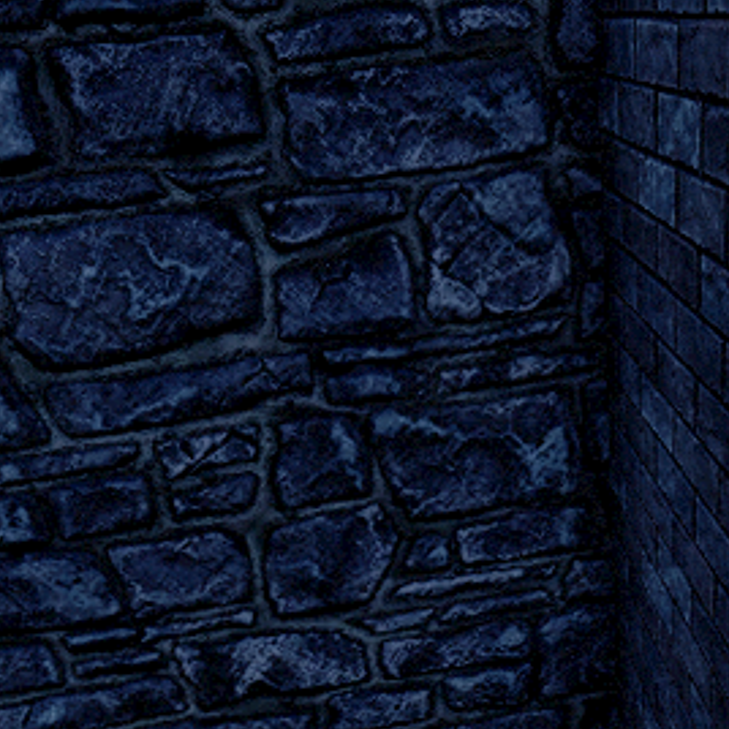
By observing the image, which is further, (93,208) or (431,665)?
(431,665)

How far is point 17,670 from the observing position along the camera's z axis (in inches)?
157

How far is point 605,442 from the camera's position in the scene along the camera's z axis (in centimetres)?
360

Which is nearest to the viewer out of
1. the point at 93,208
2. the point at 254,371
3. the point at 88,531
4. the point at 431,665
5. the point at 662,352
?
the point at 662,352

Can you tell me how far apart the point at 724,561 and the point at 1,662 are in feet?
10.3

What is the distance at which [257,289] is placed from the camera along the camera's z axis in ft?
11.1

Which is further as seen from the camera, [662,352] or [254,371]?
[254,371]

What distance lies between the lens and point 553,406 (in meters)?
3.54

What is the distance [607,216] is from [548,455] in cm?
104

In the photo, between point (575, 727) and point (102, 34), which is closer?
point (102, 34)

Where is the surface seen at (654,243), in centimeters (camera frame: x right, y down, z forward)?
(92, -37, 266)

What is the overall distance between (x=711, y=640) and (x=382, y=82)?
2157 mm

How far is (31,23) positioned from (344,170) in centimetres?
106

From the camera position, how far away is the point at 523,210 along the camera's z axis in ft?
10.7

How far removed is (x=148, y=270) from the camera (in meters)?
3.35

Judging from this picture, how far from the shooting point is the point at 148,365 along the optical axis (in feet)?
11.4

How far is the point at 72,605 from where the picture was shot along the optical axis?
386 centimetres

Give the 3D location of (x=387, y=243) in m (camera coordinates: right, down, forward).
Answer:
(0.11, -0.44, 3.31)

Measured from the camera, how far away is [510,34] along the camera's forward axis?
10.0 feet

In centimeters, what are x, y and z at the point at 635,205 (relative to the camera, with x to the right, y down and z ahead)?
(90, -52, 282)

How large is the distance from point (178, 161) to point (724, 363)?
6.56ft

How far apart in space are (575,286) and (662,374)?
0.73 m

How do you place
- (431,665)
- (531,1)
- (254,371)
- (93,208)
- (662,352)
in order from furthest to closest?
(431,665)
(254,371)
(93,208)
(531,1)
(662,352)
